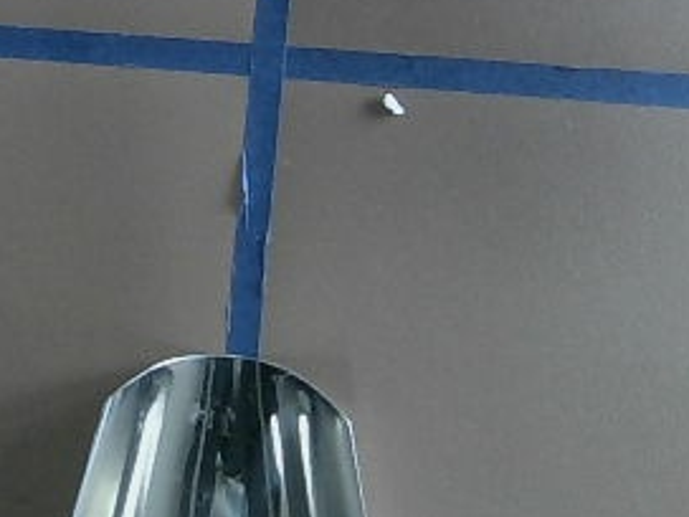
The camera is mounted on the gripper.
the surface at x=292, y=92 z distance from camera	35.5 cm.
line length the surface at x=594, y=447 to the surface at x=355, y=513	7.4 cm.
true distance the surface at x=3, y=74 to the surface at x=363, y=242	12.1 cm.
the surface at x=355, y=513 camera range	34.7 cm.
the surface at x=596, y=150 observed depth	36.2 cm.
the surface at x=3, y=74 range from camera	34.8 cm.
